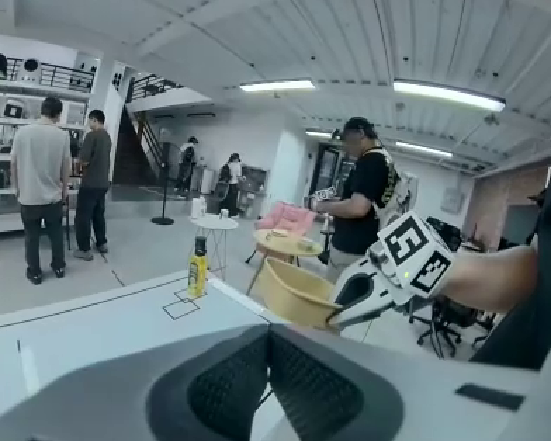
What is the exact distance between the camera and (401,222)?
0.263 metres

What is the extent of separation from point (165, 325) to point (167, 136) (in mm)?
6703

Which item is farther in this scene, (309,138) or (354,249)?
(309,138)

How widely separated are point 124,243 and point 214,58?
303.3 cm

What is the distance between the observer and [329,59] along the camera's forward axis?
92.74 inches

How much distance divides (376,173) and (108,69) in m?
3.683

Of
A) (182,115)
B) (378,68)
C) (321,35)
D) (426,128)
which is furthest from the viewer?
(182,115)

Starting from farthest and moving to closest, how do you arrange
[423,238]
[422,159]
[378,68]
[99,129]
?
[422,159]
[378,68]
[99,129]
[423,238]

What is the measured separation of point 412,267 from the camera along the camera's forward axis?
0.219 meters

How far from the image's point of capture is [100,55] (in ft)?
6.828

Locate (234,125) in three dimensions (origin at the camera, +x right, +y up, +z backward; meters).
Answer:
(-1.039, 2.422, -5.074)

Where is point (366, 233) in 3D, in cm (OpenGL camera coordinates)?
(49.3, -7.2, -110.8)

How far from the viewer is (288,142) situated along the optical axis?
5.011 m

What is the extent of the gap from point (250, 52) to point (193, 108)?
11.835ft

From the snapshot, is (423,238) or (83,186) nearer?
(423,238)

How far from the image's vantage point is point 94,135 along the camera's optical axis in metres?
1.588

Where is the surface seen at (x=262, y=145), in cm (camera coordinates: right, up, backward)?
(-31.2, 181.0, -492.8)

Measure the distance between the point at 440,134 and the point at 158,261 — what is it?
547.4cm

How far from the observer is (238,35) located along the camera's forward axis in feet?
6.968

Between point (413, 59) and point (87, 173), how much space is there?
143.90 inches

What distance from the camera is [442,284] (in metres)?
0.251

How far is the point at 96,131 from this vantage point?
1605 millimetres

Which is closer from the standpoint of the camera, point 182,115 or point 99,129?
point 99,129
